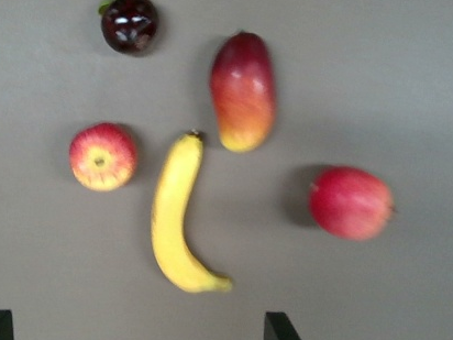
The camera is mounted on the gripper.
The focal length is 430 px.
1. Would a person facing the camera see the yellow banana to the right of the apple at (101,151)? Answer in JSON.
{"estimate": "no"}
2. A horizontal scan of the image sees the yellow banana before the apple. At which edge, right or left, does the scan finish? Answer in JSON.
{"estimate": "left"}
